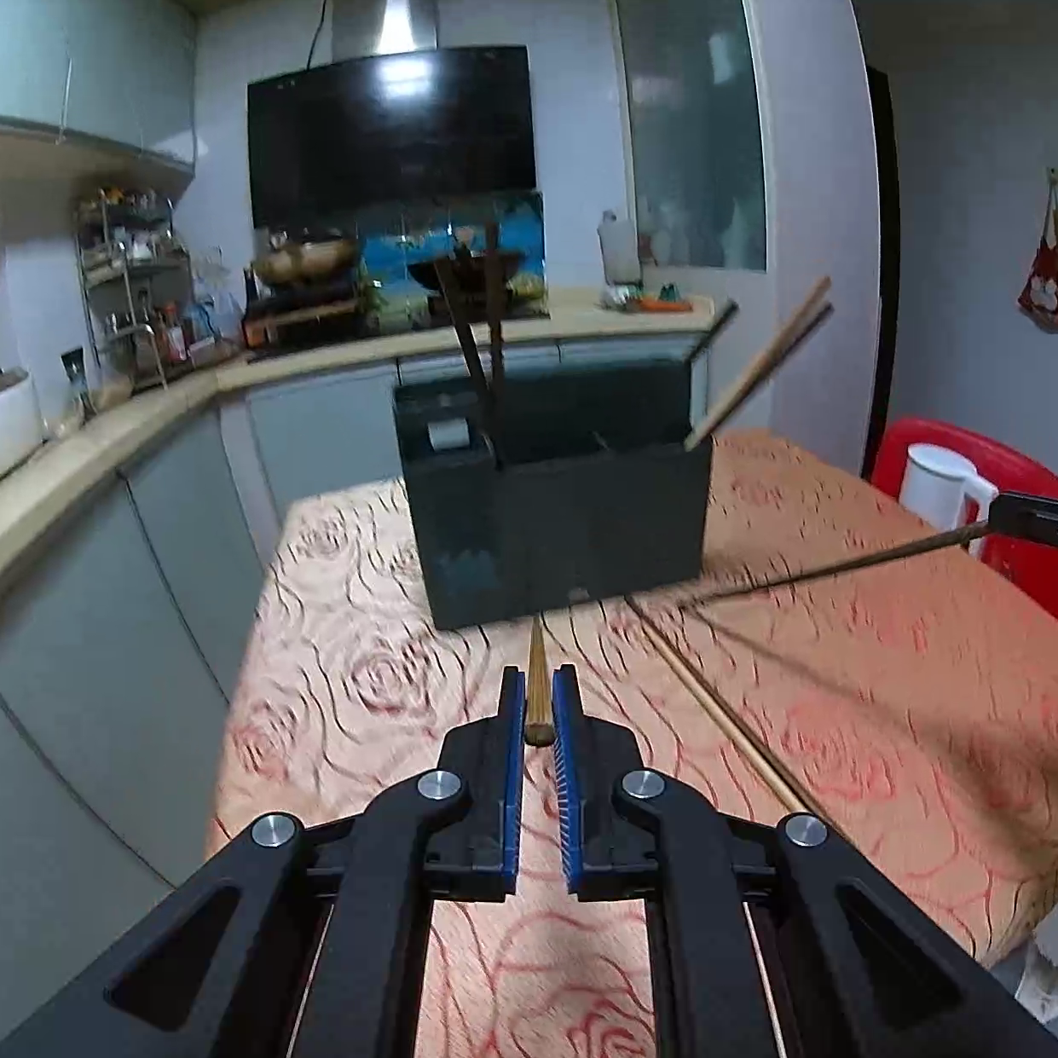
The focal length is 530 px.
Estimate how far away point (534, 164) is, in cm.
123.8
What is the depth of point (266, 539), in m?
1.223
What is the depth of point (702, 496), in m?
0.361
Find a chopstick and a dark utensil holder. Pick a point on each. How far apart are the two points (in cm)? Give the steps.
Chopstick: pixel (813, 310), depth ≈ 28.0 cm
Dark utensil holder: pixel (591, 507), depth ≈ 34.2 cm
Offset across the image ≈ 19.4 cm
Depth offset = 34.2 - 28.0 = 6.2 cm
Total distance = √(offset across the image² + depth offset²) = √(19.4² + 6.2²) = 20.4 cm
